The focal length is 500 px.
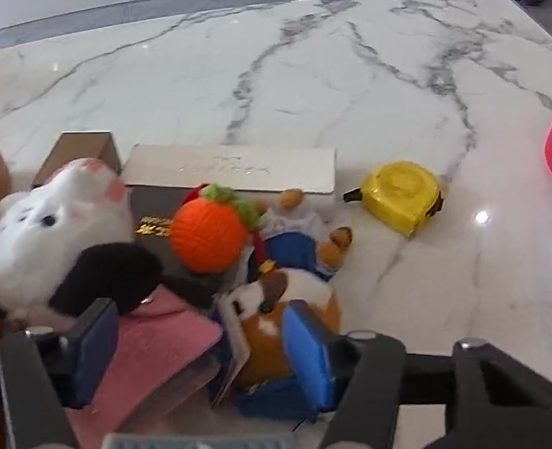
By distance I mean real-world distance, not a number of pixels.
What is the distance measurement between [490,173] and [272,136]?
181 mm

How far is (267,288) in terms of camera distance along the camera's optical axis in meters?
0.25

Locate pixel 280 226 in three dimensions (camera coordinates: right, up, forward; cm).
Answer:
(0.3, -0.1, 28.7)

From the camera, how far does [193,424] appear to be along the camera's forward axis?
0.25 m

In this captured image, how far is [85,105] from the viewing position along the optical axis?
470mm

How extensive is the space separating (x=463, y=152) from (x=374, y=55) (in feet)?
0.55

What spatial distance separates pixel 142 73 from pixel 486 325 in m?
0.41

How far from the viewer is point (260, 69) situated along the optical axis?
0.49 m

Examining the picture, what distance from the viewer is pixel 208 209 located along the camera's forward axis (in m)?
0.26

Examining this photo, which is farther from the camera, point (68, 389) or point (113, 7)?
point (113, 7)

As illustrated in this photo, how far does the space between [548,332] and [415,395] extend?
0.24m

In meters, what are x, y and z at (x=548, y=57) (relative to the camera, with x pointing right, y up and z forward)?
(0.318, 0.181, 0.498)

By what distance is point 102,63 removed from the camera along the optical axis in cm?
52.7

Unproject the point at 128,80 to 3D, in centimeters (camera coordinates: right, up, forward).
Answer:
(-15.1, 14.8, 49.5)

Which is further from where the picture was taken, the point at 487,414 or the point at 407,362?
the point at 407,362

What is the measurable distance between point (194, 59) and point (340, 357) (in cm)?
47.5

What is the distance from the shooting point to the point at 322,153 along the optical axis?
355 mm

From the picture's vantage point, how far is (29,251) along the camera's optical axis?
0.20 meters

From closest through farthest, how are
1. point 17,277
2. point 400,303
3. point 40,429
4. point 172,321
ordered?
1. point 40,429
2. point 17,277
3. point 172,321
4. point 400,303

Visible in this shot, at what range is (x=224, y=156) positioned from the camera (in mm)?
358

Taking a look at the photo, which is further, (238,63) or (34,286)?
(238,63)

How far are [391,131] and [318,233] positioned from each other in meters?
0.16

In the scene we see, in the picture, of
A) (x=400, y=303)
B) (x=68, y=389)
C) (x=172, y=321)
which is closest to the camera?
(x=68, y=389)
